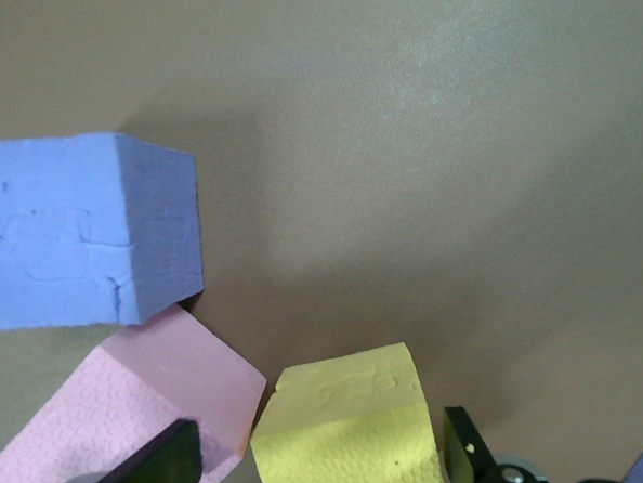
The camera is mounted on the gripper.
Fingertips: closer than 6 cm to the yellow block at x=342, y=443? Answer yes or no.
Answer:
yes
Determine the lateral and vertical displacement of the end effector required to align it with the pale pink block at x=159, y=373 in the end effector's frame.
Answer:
5.6 cm left, 2.2 cm up
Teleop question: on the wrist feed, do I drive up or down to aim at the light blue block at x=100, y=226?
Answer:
up
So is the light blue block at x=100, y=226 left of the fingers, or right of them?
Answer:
left
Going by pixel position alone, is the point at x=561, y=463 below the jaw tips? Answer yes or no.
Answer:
yes
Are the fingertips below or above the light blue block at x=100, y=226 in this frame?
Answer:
below
